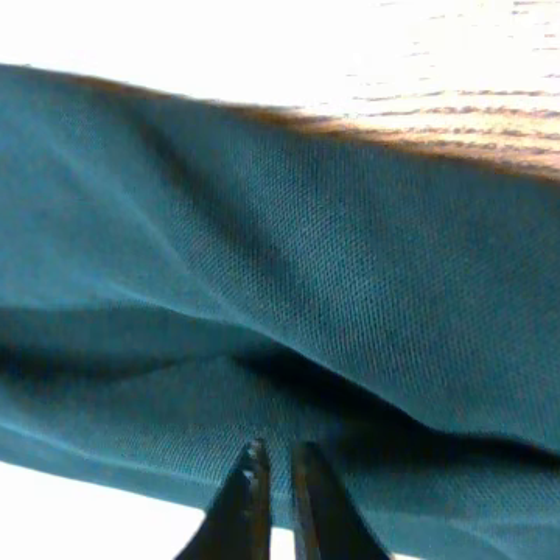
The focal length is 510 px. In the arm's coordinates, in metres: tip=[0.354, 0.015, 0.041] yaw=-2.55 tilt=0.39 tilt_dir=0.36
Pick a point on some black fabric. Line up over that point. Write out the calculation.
Black fabric: pixel (131, 280)
Spot straight below the gripper: (355, 356)
Offset right in the image ≈ -0.064 m
Offset up in the image ≈ 0.015 m
Image right, in the arm's axes = (cos(yaw), sin(yaw)) = (cos(-2.55), sin(-2.55)) = (-0.830, -0.558)
Image up, in the arm's axes = (-sin(yaw), cos(yaw)) = (0.558, -0.830)
Move = offset right * image right + offset up * image up = -0.064 * (-0.830, -0.558) + 0.015 * (0.558, -0.830) = (0.061, 0.023) m
Target = tip + move = (0.354, 0.015) + (0.061, 0.023) = (0.415, 0.038) m
Length of the move = sqrt(0.061^2 + 0.023^2) = 0.065 m
Lined up before the move (within 0.02 m)? 0.065 >= 0.02, so no
